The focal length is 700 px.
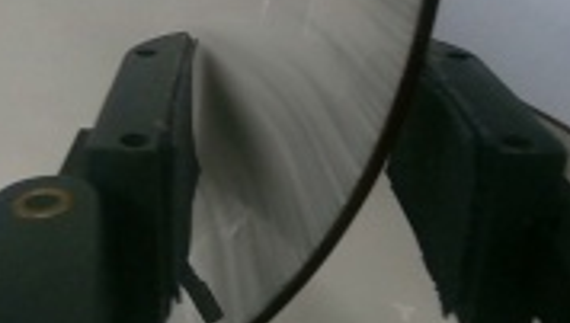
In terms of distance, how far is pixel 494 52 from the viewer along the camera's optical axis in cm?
18.6

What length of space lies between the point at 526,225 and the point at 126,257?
0.04 metres

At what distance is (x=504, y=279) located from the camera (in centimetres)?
7.4

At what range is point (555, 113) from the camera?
174 mm

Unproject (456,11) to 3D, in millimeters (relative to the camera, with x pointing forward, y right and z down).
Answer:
(195, 48, -42)

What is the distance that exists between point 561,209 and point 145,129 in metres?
0.04

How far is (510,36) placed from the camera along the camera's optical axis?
0.19m

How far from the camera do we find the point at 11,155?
157mm

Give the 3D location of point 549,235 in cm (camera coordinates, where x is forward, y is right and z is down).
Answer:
(7.0, 2.5, 0.7)

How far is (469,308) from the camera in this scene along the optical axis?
7.7cm

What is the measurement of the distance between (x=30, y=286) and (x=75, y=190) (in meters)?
0.01

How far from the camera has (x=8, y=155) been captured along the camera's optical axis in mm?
157

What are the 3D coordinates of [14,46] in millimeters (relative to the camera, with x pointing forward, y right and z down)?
(153, -62, -26)

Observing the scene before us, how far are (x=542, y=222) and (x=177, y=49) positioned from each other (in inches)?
2.26

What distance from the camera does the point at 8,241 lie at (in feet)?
0.22

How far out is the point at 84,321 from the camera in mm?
59
